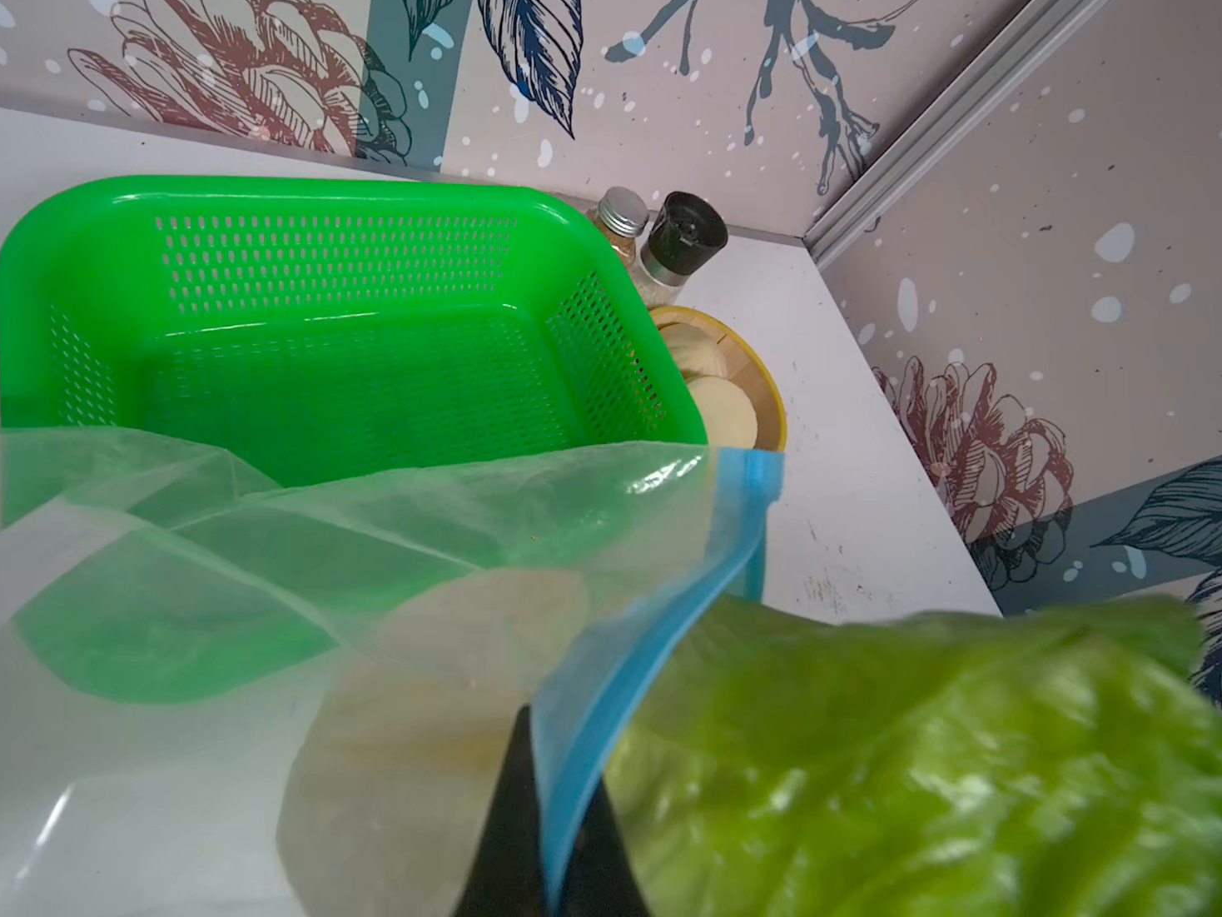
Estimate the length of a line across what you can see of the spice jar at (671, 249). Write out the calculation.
Physical size ≈ 5.0 cm
Edge pixels: (650, 229), (694, 271)
Apparent size = sqrt((694 - 650)^2 + (271 - 229)^2) = 61 px
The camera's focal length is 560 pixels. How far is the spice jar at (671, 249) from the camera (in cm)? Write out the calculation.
Distance = focal length * physical size / apparent size = 560 * 5.0 / 61 = 45.9 cm
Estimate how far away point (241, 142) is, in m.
0.517
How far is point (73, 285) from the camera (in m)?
0.302
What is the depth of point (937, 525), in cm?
61.1
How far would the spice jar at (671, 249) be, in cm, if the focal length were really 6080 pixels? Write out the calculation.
Distance = focal length * physical size / apparent size = 6080 * 5.0 / 61 = 498.4 cm
